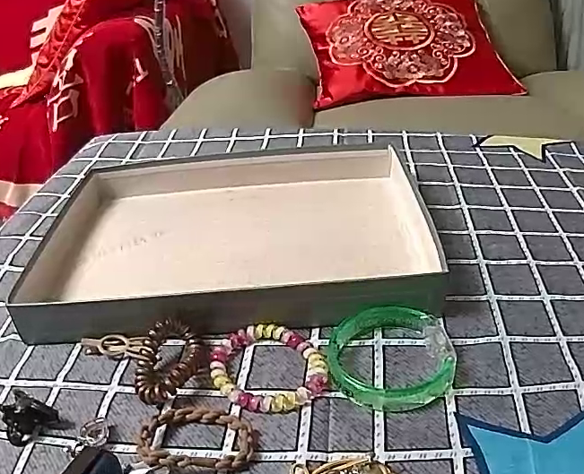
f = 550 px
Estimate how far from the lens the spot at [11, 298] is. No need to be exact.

Estimated at 13 in.

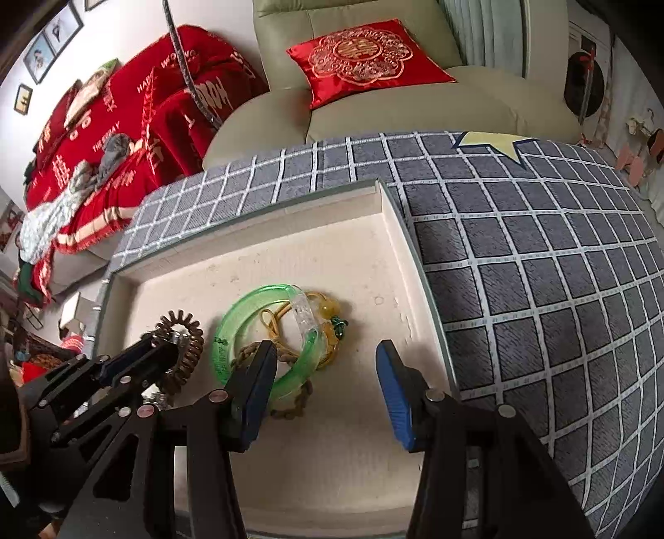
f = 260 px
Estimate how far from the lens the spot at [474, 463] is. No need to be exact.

Estimated at 4 in.

